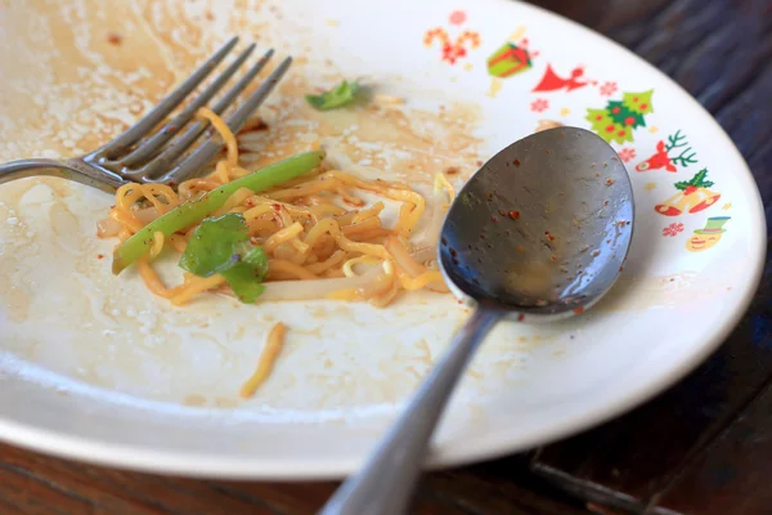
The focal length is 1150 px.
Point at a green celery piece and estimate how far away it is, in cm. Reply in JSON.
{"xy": [212, 205], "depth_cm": 28.6}
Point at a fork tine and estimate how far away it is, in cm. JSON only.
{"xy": [166, 104], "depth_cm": 32.6}
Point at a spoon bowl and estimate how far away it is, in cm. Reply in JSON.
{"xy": [541, 225], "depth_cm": 26.6}
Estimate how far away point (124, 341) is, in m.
0.254
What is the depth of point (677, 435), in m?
0.241
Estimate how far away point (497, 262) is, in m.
0.257
